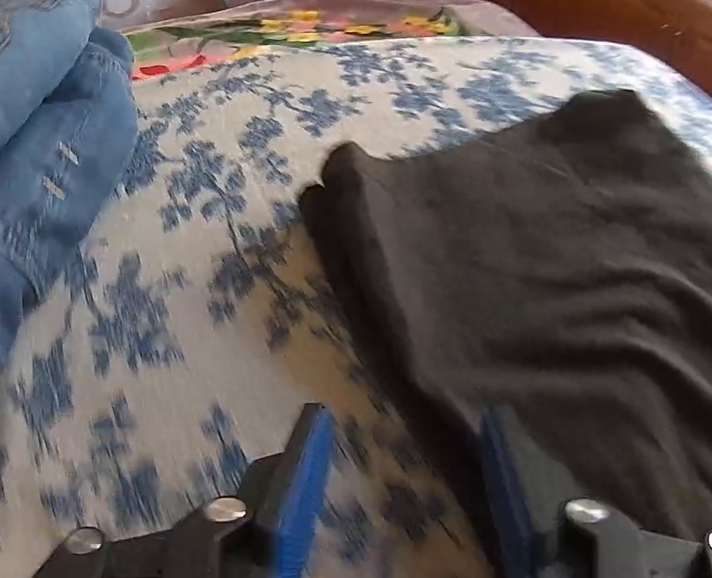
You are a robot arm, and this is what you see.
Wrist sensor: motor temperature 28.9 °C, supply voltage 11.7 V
Operator: Between the spot at column 694, row 13 and the point at column 565, row 115, which is nearer the lens?
Robot: point at column 565, row 115
Operator: Compute the depth of the point at column 421, row 400 in camera coordinates. Report lengths in inches.
Robot: 6.0
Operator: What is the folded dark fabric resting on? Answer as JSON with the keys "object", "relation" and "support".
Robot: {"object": "folded dark fabric", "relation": "on", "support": "floral printed sheet"}
Operator: Depth reading at the point at column 435, row 502? Report lengths in inches.
Robot: 5.2
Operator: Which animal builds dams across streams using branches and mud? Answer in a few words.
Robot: The beaver
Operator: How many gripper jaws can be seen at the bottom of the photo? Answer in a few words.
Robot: Two jaws
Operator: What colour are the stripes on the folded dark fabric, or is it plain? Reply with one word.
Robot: Plain
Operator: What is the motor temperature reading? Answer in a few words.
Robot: 28.9 °C
Operator: Say how far the spot at column 694, row 13 is from the point at column 421, row 400. Report lengths in inches.
Robot: 61.5
